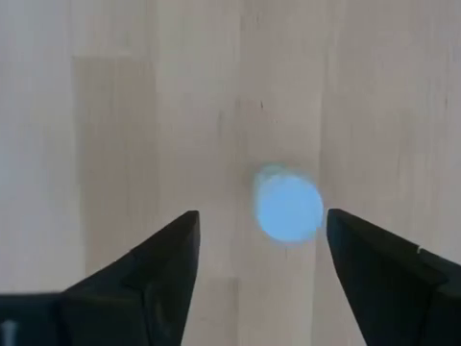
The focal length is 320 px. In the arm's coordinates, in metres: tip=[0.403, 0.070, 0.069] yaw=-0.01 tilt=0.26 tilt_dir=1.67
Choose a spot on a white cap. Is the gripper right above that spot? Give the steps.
White cap: at (289, 208)
Going straight down, the gripper lands at: (265, 213)
Offset right in the image ≈ 0.010 m
Offset up in the image ≈ 0.002 m
Image right, in the arm's axes = (cos(yaw), sin(yaw)) = (cos(-0.01), sin(-0.01)) = (1.000, -0.010)
Image up, in the arm's axes = (-sin(yaw), cos(yaw)) = (0.010, 1.000)
Move = offset right × image right + offset up × image up = 0.010 × (1.000, -0.010) + 0.002 × (0.010, 1.000) = (0.010, 0.002) m
Goal = tip + move = (0.403, 0.070) + (0.010, 0.002) = (0.413, 0.072) m
Distance to move = √(0.010² + 0.002²) = 0.010 m
Lined up (within 0.02 m)? 0.010 < 0.02, so yes
